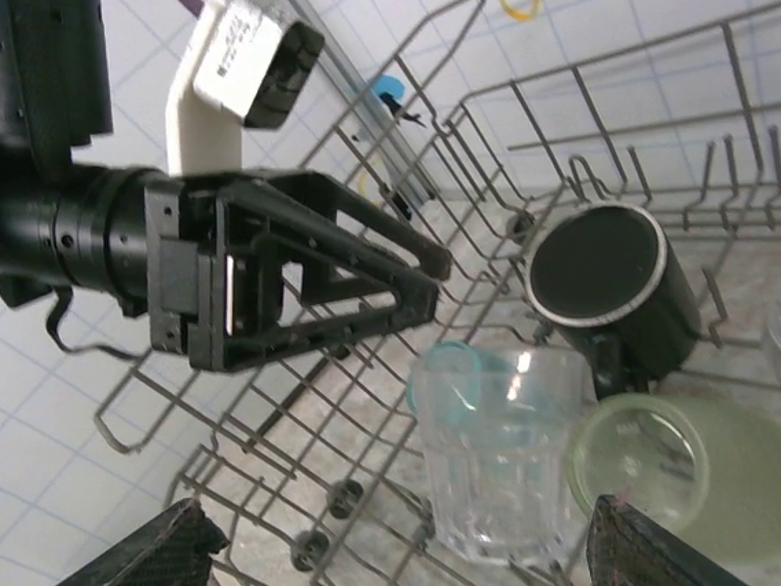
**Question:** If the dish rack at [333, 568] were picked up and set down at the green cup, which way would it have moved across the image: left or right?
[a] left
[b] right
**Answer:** b

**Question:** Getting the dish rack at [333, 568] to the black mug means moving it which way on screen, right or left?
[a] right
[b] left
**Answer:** a

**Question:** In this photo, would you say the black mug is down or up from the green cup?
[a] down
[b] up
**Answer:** b

